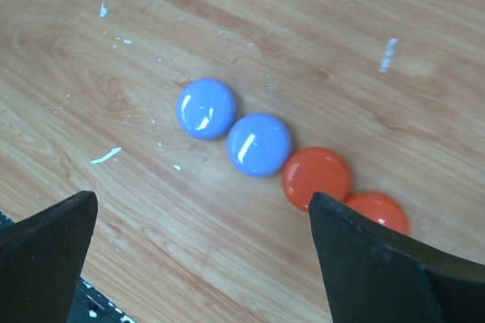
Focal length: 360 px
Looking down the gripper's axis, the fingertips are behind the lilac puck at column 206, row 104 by 13.1 cm.
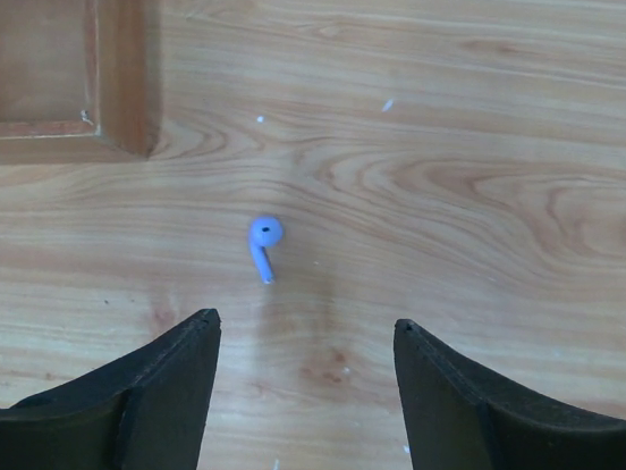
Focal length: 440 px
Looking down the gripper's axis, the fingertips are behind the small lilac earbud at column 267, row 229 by 7.4 cm.
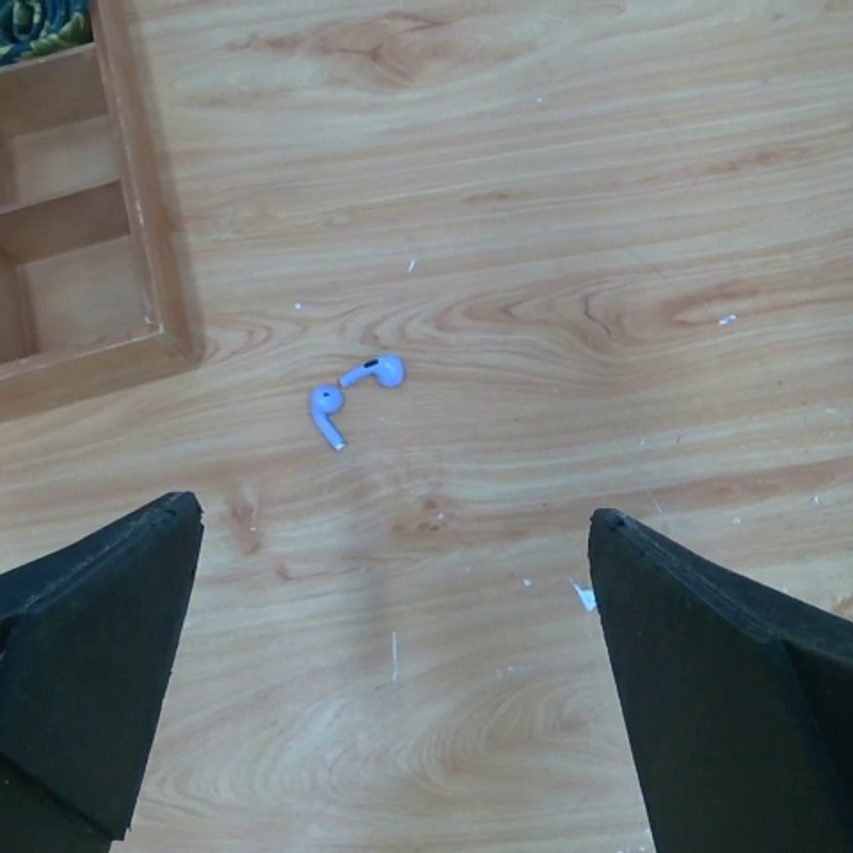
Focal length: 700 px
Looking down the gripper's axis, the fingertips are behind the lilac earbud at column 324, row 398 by 15.4 cm.
